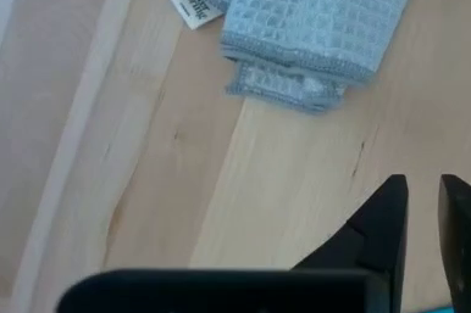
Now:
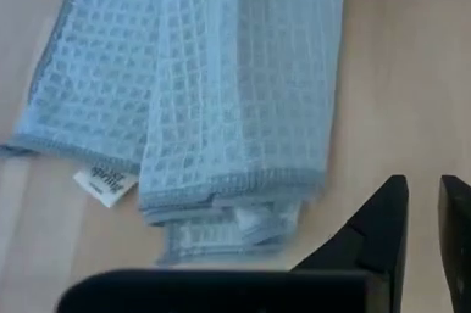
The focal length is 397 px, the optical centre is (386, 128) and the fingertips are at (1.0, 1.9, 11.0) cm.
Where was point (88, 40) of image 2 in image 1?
out of view
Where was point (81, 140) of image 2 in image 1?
out of view
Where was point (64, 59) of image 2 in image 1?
out of view
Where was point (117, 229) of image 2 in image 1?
[198, 51]
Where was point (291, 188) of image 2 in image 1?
[351, 77]
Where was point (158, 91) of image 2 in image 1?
out of view
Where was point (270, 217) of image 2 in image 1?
[330, 90]
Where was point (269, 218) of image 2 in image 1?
[329, 90]
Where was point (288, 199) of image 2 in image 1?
[345, 81]
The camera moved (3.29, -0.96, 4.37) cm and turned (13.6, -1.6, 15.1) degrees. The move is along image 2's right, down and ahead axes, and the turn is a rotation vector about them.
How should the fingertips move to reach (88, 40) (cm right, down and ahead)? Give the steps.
In image 1: out of view, so can't triangulate
Estimated depth ≈ 20.3 cm
Right of the camera ≈ -15.5 cm
Down from the camera ≈ -4.6 cm
From the fingertips = (right, down, depth) - fingertips = (-15.5, -4.6, 20.3) - (1.0, 1.9, 11.0) = (-16.5, -6.5, 9.3) cm
Between the fingers? no
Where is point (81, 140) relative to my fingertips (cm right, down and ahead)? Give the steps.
In image 1: out of view, so can't triangulate
Estimated depth ≈ 19.3 cm
Right of the camera ≈ -15.1 cm
Down from the camera ≈ 0.6 cm
From the fingertips = (right, down, depth) - fingertips = (-15.1, 0.6, 19.3) - (1.0, 1.9, 11.0) = (-16.1, -1.3, 8.3) cm
Between the fingers? no
